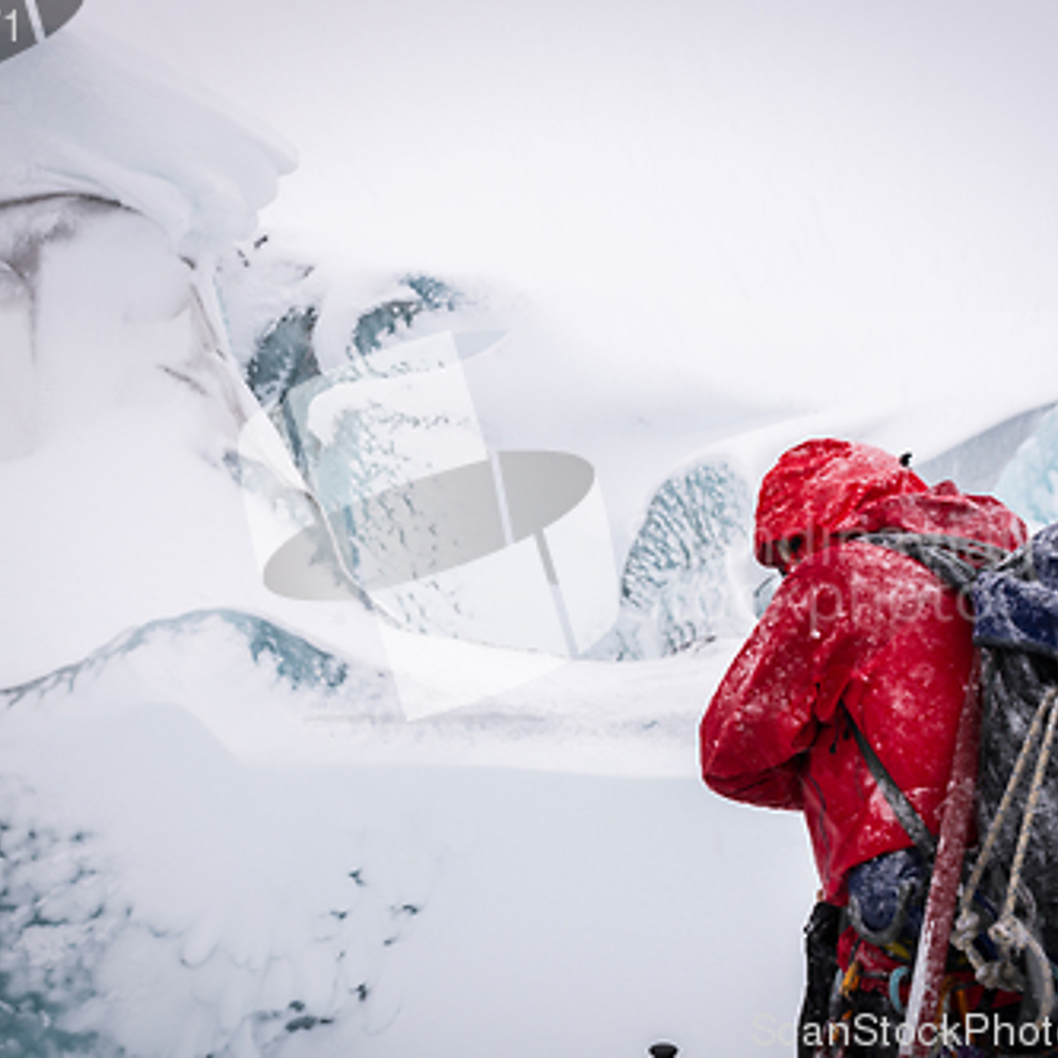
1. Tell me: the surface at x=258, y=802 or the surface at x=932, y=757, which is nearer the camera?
The surface at x=932, y=757
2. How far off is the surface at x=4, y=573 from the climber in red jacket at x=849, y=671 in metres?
1.87 metres
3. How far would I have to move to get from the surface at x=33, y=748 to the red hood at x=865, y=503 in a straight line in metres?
1.77 metres
